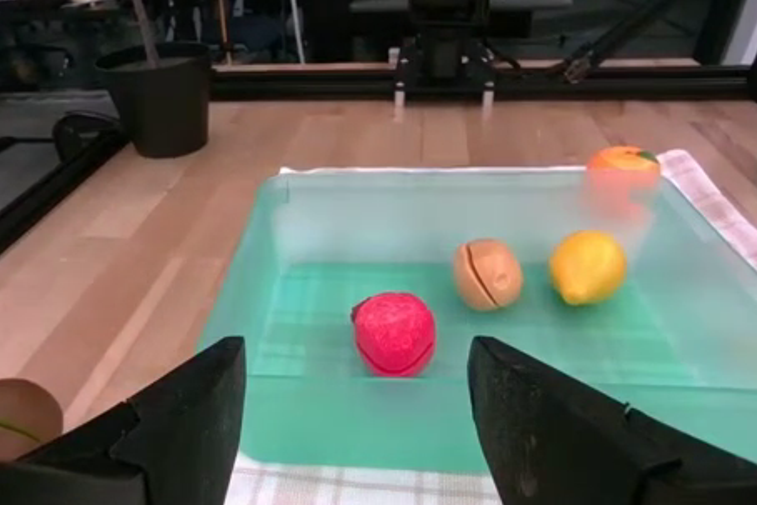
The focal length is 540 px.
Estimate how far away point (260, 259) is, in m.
0.327
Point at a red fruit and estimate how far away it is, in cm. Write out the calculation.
Position in the image: (394, 320)
Opposite edges: (355, 335), (434, 335)
Apparent size = 434 - 355 = 79 px
Real size ~ 4.0 cm
Distance from the camera = focal length * real size / apparent size = 540 * 4.0 / 79 = 27.3 cm
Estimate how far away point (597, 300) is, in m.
0.318
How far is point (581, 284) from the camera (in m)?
0.313
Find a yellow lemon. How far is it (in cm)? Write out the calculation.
Position in the image: (586, 264)
Opposite edges: (551, 274), (624, 259)
Apparent size = sqrt((624 - 551)**2 + (274 - 259)**2) = 75 px
Real size ~ 4.2 cm
Distance from the camera = focal length * real size / apparent size = 540 * 4.2 / 75 = 30.2 cm
